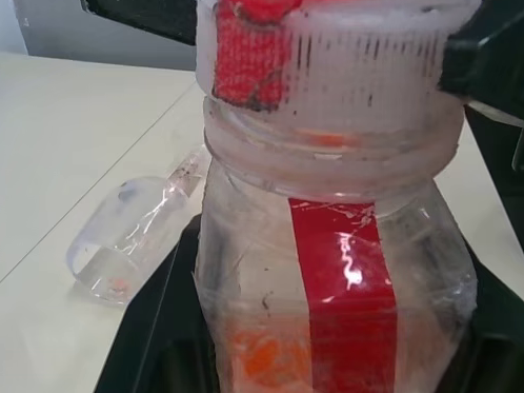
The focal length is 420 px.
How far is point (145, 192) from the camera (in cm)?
32.1
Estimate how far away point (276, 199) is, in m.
0.060
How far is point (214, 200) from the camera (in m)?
0.066
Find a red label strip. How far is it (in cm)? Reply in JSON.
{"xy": [341, 257], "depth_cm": 5.7}
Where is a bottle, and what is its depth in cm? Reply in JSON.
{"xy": [336, 278], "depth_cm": 5.6}
